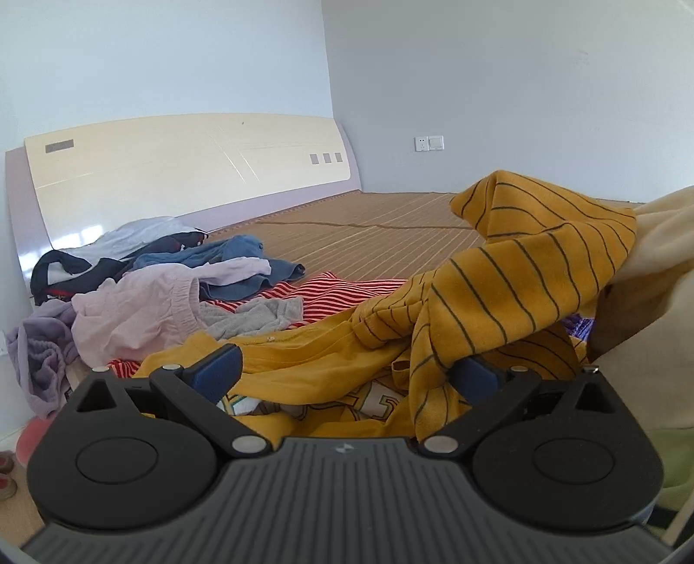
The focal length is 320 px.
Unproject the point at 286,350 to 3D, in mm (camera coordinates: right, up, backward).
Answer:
(-51, -66, -266)

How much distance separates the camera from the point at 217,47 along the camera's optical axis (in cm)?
118.9

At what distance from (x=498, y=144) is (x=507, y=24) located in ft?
2.449

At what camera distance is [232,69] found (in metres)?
1.289

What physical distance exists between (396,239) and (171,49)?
1.250 meters

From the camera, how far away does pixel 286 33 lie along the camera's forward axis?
1.527m

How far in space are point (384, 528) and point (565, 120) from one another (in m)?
1.890

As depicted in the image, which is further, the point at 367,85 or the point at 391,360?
the point at 367,85

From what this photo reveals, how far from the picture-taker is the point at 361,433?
21.0 centimetres

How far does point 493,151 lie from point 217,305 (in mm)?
1648

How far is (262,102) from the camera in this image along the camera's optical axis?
1.480 m

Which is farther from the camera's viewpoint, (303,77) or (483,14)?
(303,77)

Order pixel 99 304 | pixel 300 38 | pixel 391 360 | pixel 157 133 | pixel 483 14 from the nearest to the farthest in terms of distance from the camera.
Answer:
pixel 391 360, pixel 99 304, pixel 157 133, pixel 483 14, pixel 300 38

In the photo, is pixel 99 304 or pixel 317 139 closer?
pixel 99 304

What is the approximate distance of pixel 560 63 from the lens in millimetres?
1169

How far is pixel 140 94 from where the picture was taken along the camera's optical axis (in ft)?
3.074

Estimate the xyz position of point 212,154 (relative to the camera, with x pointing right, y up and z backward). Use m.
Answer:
(-0.555, 0.487, -1.200)

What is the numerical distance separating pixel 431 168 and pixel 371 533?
1952mm

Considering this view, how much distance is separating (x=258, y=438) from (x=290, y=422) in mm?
166

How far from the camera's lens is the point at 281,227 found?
114.9 centimetres

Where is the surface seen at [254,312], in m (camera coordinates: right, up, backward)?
(-0.104, -0.045, -0.355)

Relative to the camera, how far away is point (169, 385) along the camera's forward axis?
7.9cm

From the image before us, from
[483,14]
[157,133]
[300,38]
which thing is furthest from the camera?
[300,38]
